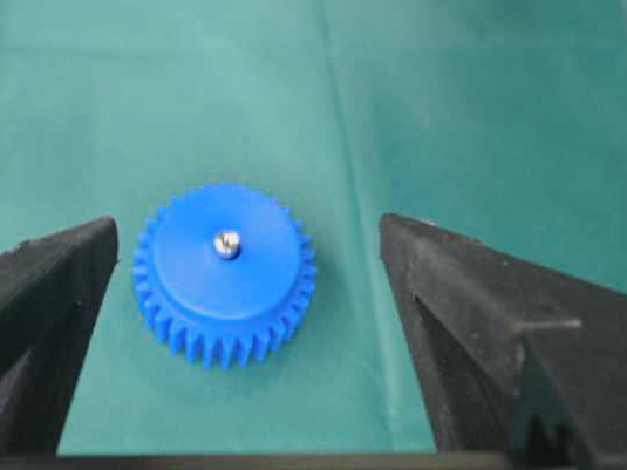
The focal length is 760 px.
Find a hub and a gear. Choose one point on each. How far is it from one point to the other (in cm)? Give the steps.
Hub: pixel (225, 245), depth ≈ 36.9 cm
Gear: pixel (223, 274), depth ≈ 36.6 cm
Difference in the image plane ≈ 1.4 cm
Depth difference = 36.9 - 36.6 = 0.3 cm
Distance = sqrt(difference in the image plane^2 + depth difference^2) = sqrt(1.4^2 + 0.3^2) = 1.4 cm
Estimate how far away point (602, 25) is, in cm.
53.7
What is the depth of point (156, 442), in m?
0.360
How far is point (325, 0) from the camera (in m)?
0.522
